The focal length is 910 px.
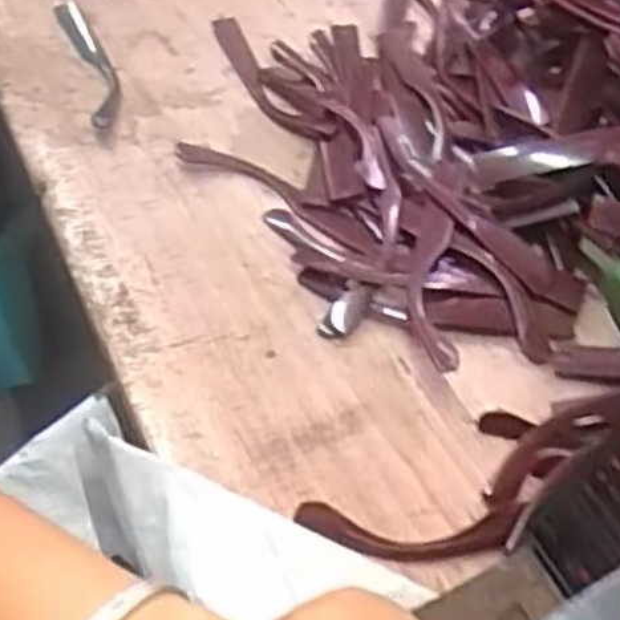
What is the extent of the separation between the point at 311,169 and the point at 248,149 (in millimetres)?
45

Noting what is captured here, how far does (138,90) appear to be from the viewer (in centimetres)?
61.1

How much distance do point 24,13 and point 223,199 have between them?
24.9cm

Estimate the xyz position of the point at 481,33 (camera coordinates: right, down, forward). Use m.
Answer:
(0.115, -0.185, 0.604)

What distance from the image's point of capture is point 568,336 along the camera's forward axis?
49.9 centimetres

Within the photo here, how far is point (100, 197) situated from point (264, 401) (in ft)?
0.564

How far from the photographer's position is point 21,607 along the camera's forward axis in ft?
0.902

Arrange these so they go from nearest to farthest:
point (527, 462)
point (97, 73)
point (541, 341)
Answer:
point (527, 462), point (541, 341), point (97, 73)

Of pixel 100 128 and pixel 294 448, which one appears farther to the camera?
pixel 100 128

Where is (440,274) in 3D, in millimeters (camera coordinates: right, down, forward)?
(69, -21, 506)

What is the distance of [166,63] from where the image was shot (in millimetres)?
624

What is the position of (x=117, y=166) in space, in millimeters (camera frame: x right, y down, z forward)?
(-123, -91, 567)

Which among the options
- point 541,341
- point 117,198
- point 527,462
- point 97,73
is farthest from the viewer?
point 97,73

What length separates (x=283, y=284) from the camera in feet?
1.690

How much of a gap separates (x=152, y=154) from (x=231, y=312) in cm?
13.3

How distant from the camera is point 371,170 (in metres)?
0.548

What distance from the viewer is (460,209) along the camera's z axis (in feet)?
1.723

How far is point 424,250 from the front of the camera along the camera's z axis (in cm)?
51.1

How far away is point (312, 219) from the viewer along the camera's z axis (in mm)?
541

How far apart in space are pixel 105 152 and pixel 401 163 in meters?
0.188

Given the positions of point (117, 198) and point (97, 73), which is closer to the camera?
point (117, 198)

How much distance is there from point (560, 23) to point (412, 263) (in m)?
0.185

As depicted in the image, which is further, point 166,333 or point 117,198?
point 117,198
